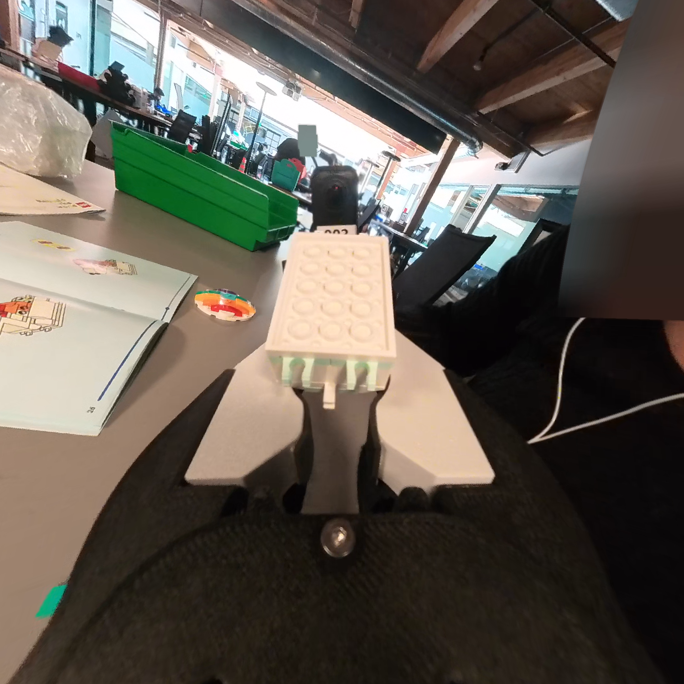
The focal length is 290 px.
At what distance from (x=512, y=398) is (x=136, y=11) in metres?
7.807

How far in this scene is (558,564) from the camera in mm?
50

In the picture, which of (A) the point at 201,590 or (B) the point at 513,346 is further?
(B) the point at 513,346

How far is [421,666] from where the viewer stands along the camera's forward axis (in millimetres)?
38

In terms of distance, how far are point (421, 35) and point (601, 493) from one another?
641.2 centimetres

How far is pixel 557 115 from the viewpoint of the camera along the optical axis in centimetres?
468.8

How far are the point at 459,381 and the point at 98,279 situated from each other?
31.3 centimetres

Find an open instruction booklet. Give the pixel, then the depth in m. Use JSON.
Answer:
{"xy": [74, 325], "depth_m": 0.190}

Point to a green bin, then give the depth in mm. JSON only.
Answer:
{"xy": [200, 192], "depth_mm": 493}

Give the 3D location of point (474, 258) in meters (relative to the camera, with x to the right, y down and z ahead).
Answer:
(0.400, -0.253, 0.866)

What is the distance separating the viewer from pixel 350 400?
0.277 m

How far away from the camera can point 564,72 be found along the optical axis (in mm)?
3218

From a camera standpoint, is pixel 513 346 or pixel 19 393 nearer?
pixel 19 393

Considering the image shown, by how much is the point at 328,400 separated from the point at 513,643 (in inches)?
2.27

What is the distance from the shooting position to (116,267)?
289 millimetres

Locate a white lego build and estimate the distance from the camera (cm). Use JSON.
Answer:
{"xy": [332, 301], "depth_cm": 8.4}

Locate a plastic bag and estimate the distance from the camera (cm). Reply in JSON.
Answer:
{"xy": [37, 125], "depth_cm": 36.2}

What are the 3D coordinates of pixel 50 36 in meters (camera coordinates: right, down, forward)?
(-4.012, -4.208, 3.953)

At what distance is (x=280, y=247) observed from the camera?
65.5cm

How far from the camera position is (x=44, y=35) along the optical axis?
434.8 centimetres
